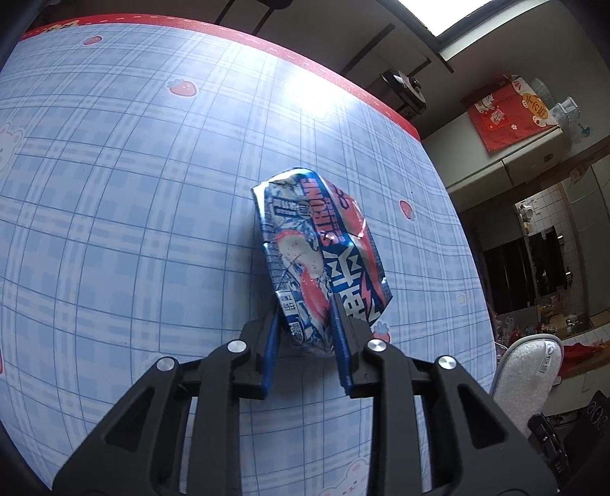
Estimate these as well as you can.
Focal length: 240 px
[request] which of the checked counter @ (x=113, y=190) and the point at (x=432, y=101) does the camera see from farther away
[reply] point at (x=432, y=101)
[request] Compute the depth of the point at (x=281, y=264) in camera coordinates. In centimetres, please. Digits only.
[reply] 10.4
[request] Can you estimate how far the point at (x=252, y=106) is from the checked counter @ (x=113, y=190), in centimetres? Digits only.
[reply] 13.4
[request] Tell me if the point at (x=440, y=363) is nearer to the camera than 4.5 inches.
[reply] Yes.
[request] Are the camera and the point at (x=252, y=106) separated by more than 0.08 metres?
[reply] Yes.
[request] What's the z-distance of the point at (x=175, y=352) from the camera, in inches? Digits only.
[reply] 3.7
